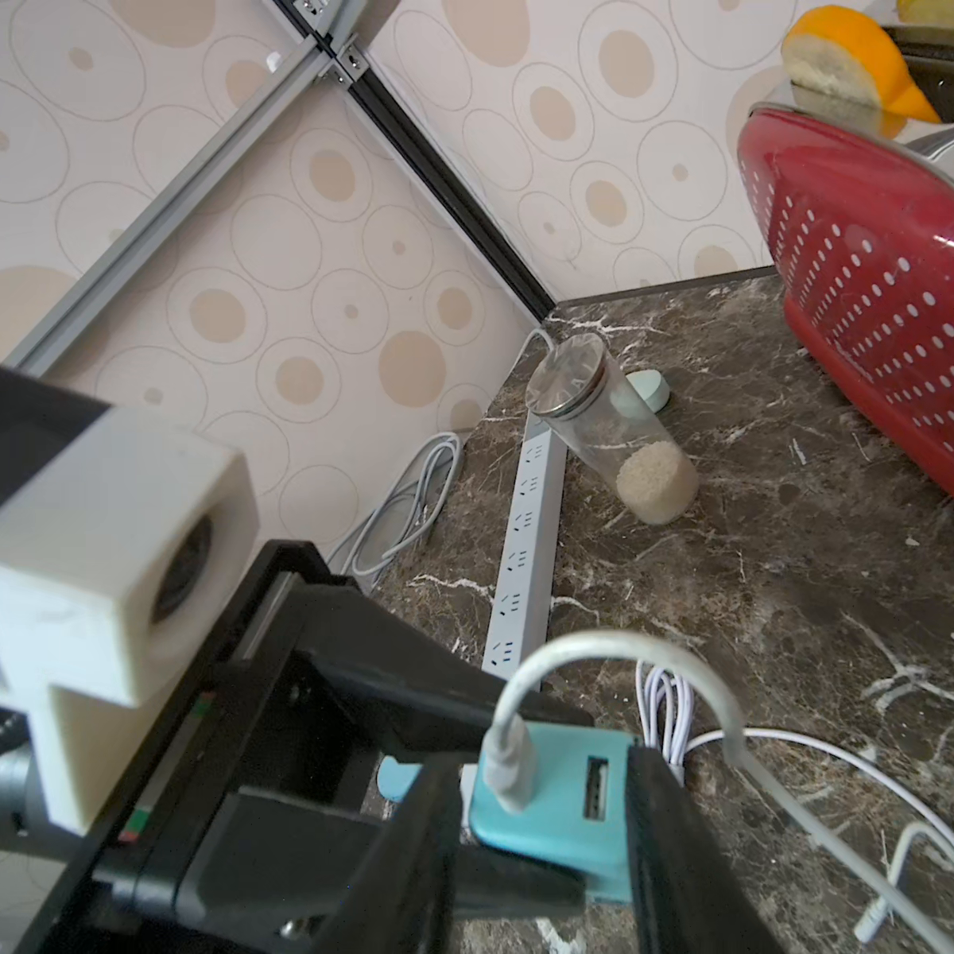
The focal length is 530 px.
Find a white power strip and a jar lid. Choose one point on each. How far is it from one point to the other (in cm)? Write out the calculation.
White power strip: pixel (525, 578), depth ≈ 48.2 cm
Jar lid: pixel (568, 375), depth ≈ 37.6 cm
Offset in the image plane ≈ 15.6 cm
Depth offset = 48.2 − 37.6 = 10.6 cm
Straight-line distance = √(offset in the image plane² + depth offset²) = √(15.6² + 10.6²) = 18.9 cm
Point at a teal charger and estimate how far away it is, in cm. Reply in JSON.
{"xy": [568, 829], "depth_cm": 11.5}
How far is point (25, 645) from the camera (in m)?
0.07
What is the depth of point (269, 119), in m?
0.61
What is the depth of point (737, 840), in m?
0.30
